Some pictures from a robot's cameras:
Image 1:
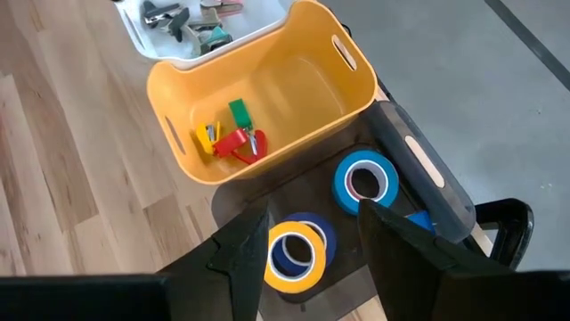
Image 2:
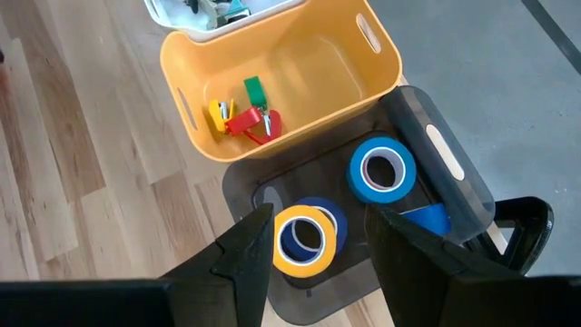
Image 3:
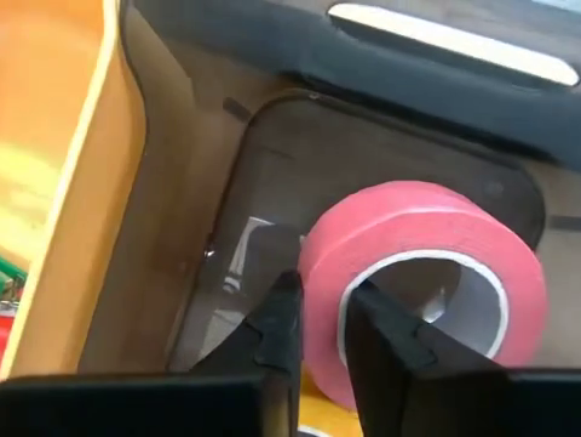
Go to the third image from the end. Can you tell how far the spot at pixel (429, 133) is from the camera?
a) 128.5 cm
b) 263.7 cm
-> a)
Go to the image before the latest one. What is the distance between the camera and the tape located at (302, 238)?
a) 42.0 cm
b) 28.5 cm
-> b)
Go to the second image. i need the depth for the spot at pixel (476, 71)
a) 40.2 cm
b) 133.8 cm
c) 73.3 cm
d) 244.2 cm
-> b)
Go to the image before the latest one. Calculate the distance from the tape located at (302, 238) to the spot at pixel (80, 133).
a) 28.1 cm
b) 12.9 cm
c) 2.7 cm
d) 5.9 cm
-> a)
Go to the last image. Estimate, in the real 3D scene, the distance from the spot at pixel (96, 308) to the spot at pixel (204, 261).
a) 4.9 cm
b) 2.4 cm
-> a)
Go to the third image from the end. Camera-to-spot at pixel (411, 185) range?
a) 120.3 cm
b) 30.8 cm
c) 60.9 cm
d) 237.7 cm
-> b)
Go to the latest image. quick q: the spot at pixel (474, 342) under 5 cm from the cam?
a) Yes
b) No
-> b)
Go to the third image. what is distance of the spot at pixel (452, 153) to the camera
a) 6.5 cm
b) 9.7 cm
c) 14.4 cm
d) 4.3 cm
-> c)
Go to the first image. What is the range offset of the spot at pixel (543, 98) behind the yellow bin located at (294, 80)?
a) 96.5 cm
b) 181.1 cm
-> a)
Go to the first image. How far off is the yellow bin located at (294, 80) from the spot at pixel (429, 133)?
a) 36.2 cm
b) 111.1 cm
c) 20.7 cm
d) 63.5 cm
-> b)
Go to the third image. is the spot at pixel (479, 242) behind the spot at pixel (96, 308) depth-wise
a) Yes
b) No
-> b)
